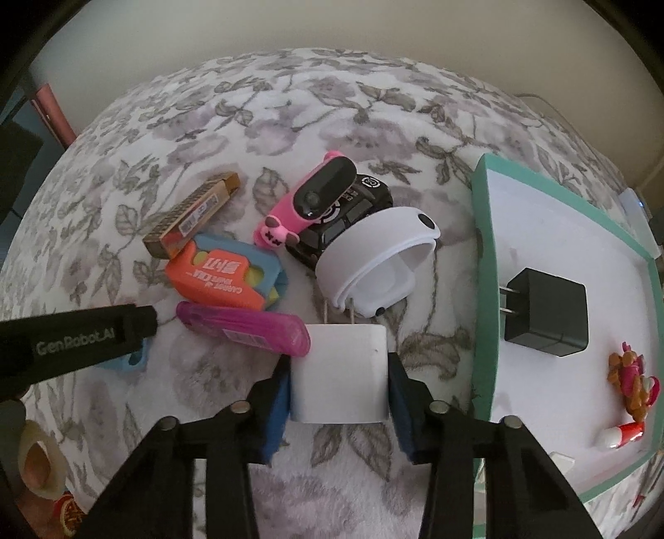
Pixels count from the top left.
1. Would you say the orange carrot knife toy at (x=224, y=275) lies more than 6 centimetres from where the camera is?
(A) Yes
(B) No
A
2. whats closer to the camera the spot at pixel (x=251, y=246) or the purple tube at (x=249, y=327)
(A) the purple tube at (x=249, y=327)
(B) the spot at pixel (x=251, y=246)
A
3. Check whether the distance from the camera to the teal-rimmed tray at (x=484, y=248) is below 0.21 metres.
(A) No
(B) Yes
B
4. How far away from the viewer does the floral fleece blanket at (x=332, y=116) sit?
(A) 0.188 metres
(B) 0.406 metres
A
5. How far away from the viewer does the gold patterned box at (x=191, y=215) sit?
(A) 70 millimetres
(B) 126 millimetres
B
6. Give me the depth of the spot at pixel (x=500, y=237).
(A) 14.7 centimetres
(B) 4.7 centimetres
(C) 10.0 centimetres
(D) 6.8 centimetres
A
